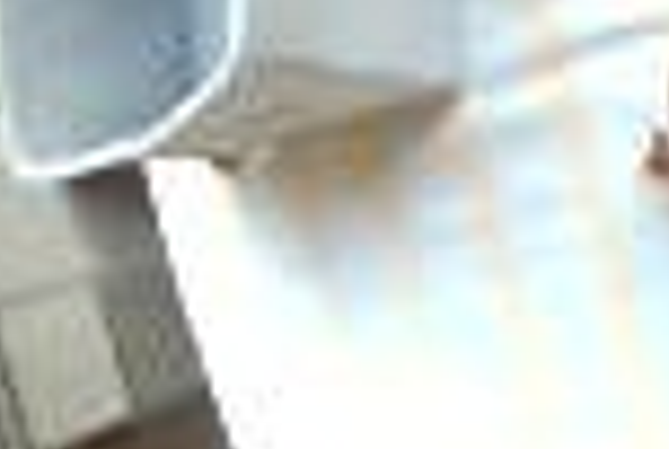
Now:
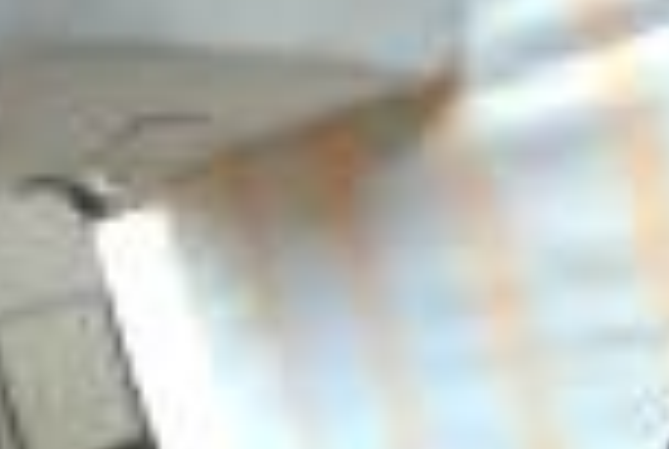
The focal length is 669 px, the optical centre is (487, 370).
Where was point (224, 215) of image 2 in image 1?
[282, 181]
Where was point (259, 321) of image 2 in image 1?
[309, 262]
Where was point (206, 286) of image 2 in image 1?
[265, 232]
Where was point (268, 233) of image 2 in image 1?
[318, 196]
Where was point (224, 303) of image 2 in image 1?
[280, 247]
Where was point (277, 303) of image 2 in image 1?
[323, 250]
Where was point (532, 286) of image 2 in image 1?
[511, 220]
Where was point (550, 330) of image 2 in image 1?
[523, 248]
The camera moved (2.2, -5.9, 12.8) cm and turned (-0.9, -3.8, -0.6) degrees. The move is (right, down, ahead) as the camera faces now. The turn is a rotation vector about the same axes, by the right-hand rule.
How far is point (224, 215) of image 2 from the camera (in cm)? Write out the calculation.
In image 1: (282, 181)
Lens distortion: too large to triangulate
Estimated depth ≈ 31.5 cm
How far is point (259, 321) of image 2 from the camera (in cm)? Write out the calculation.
In image 1: (309, 262)
Lens distortion: too large to triangulate
Estimated depth ≈ 32.0 cm
